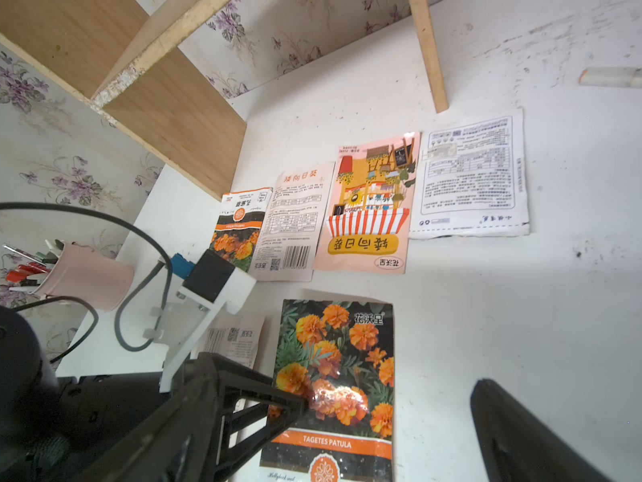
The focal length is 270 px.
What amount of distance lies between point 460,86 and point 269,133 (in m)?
0.340

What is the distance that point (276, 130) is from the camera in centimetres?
52.1

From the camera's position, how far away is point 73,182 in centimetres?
65.4

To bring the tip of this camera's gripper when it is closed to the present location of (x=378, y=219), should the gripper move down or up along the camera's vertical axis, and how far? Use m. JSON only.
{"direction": "up", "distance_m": 0.073}

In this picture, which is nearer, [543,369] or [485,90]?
[543,369]

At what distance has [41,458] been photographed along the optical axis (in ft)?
0.514

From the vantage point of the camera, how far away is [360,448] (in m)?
0.223

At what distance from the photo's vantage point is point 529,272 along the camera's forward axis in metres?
0.209

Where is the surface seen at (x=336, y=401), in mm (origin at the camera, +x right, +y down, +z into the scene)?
(15, 138, 248)

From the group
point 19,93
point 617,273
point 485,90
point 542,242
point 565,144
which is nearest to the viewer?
point 617,273

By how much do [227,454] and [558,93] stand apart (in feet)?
1.350

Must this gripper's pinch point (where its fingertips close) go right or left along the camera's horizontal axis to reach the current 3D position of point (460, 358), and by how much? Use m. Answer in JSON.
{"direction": "right", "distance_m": 0.106}

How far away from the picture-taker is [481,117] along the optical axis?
29.3 centimetres

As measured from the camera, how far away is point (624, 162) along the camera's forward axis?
0.204 m

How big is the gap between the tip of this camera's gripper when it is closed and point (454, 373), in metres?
0.159

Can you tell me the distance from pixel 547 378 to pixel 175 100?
1.833 feet

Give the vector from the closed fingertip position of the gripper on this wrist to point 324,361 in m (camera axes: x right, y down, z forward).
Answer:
(-0.002, 0.062, 0.175)

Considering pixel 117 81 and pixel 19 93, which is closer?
pixel 117 81

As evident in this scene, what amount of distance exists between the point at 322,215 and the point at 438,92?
19.4cm

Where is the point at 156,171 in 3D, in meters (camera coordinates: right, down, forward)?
(-0.466, -0.184, 0.800)

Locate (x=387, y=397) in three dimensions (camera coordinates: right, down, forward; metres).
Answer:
(0.057, 0.124, 0.227)

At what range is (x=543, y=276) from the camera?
0.667 feet

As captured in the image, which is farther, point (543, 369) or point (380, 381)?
point (380, 381)

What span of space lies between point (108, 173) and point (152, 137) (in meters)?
0.425

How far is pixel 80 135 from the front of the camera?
66.7cm

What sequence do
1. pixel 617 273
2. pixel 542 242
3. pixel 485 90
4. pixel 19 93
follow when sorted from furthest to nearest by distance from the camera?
pixel 19 93 > pixel 485 90 > pixel 542 242 > pixel 617 273
